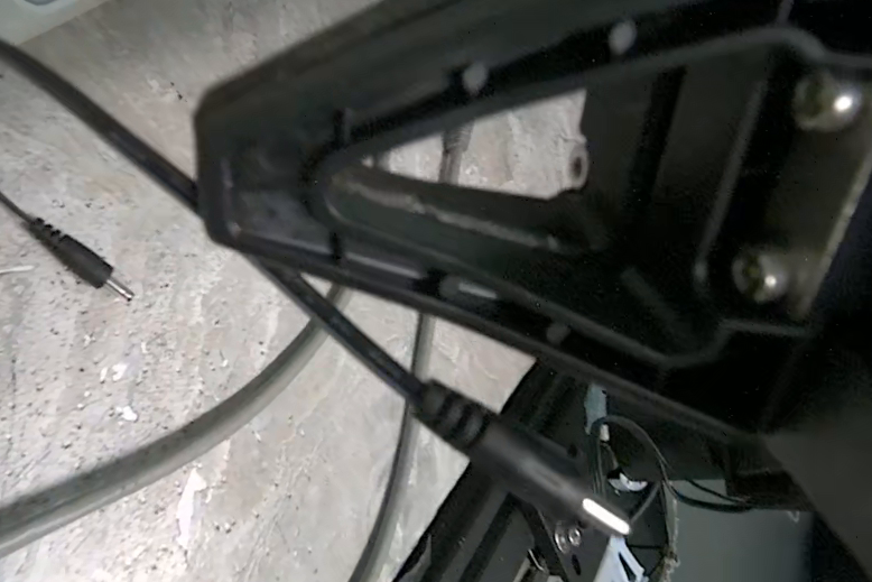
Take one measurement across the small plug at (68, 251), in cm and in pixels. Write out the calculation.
Actual size ≈ 3.7 cm
Edge pixels: (27, 222), (133, 297)
Size in pixels = √((133 − 27)² + (297 − 222)²) = 130 px
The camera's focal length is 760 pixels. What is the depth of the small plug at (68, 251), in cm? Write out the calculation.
Depth = focal length × actual size ÷ size in pixels = 760 × 3.7 ÷ 130 = 21.6 cm
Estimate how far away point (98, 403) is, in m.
0.230
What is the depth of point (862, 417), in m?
0.083
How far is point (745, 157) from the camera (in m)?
0.084
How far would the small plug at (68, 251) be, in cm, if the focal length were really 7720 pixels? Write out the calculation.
Depth = focal length × actual size ÷ size in pixels = 7720 × 3.7 ÷ 130 = 219.7 cm
